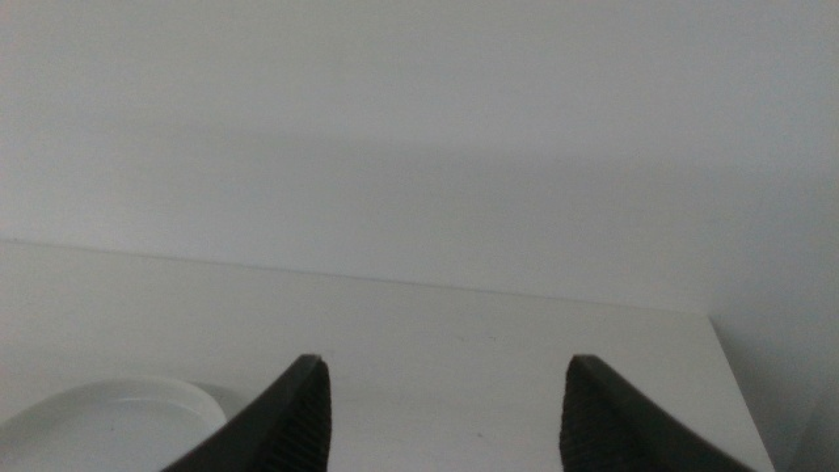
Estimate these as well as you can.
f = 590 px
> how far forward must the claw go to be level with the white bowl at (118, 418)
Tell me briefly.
About 294 mm, forward only.
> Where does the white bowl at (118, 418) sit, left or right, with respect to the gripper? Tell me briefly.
Left, judging by the image.
